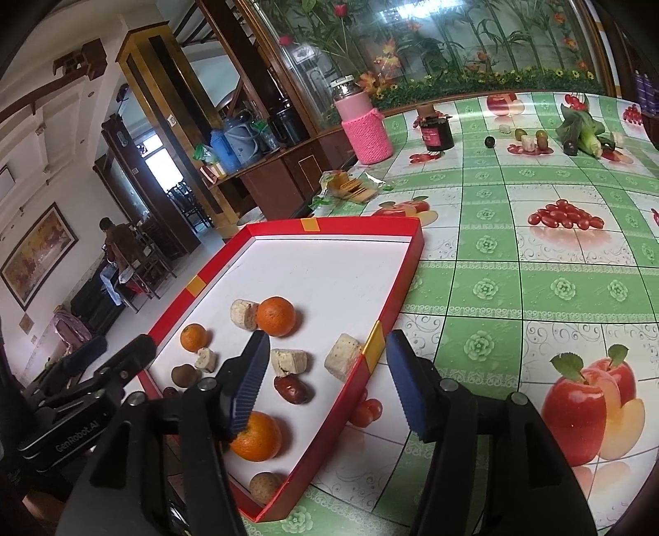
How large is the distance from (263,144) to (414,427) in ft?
5.35

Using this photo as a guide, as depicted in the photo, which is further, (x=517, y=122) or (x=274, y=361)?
(x=517, y=122)

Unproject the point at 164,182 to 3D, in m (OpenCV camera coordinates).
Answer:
(-2.841, -1.571, 3.578)

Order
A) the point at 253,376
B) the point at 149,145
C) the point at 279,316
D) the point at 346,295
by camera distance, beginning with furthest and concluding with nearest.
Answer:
1. the point at 149,145
2. the point at 346,295
3. the point at 279,316
4. the point at 253,376

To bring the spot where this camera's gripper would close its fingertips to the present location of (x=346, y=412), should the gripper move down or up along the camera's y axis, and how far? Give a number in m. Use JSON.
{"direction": "down", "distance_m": 0.046}

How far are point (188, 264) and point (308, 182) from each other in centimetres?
232.3

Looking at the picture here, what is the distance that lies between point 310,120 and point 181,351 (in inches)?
55.81

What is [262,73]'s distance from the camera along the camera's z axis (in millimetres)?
1214

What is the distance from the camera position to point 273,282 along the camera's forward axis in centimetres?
27.4

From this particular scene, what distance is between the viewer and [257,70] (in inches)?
46.69

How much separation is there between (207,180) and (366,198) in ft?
6.00

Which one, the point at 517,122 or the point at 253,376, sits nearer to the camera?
the point at 253,376

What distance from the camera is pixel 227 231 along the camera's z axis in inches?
88.21

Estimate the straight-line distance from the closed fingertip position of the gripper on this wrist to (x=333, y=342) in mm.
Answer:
58

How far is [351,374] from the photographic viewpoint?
134 mm

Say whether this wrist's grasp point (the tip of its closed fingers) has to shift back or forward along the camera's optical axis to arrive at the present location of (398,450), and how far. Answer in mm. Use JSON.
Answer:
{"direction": "back", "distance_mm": 18}

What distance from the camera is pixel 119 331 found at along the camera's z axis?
8.288ft

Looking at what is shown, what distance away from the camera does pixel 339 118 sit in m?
1.23

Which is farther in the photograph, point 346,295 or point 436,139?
point 436,139

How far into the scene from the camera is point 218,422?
0.06m

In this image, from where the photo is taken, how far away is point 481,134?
0.39 metres

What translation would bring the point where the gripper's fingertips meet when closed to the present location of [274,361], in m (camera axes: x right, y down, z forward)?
(-0.037, 0.025, 0.036)

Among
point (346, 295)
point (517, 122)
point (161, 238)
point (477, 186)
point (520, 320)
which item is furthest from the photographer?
point (161, 238)

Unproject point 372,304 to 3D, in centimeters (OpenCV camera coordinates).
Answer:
(3.6, 2.5, 19.8)

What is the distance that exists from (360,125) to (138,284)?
3384 millimetres

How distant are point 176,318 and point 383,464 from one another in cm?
28.8

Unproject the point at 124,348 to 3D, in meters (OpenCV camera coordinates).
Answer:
(-0.122, 0.046, 0.111)
